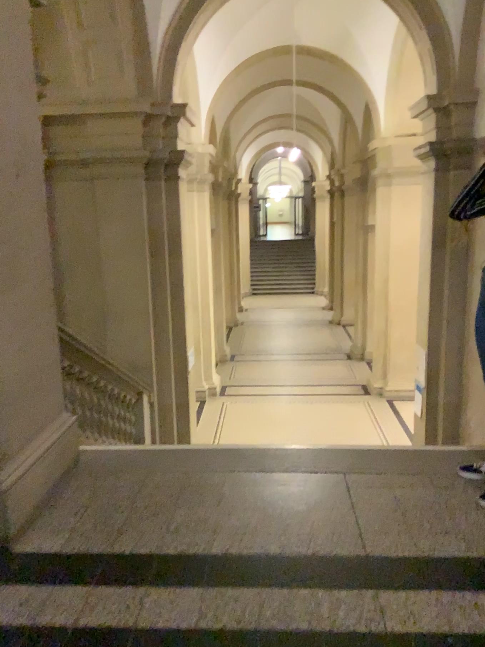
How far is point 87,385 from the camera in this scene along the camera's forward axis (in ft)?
15.2

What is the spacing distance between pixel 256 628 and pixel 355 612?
0.33 meters

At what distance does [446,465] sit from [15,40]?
9.26 ft

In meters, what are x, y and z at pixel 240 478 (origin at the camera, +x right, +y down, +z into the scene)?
(-0.01, 0.77, 2.81)

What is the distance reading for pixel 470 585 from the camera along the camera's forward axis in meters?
1.98

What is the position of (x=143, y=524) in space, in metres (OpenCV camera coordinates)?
(-0.42, 0.85, 2.41)

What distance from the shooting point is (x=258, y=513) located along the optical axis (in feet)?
8.14

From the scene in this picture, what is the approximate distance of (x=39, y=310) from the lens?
2662mm

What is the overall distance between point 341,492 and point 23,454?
1448 mm

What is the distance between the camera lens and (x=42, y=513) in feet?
8.17

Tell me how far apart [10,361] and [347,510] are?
1577 millimetres

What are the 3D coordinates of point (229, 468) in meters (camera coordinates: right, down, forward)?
(-0.07, 0.74, 2.92)

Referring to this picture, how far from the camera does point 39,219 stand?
104 inches

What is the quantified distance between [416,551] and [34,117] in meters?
2.52

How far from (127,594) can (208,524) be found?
515 mm

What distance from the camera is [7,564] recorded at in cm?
208

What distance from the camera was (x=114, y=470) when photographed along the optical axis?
289 cm

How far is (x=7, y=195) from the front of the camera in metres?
2.31
